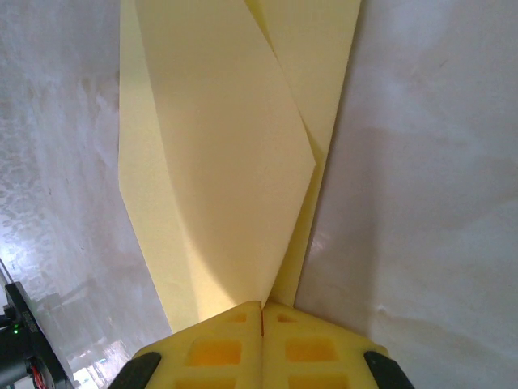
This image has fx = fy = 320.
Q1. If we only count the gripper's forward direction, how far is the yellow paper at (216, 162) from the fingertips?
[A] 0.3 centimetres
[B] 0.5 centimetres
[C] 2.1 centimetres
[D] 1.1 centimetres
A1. [C] 2.1 centimetres

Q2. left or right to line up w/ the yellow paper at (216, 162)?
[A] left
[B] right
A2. [A] left

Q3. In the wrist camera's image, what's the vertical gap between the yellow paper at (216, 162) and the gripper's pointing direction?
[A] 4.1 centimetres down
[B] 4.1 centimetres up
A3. [B] 4.1 centimetres up

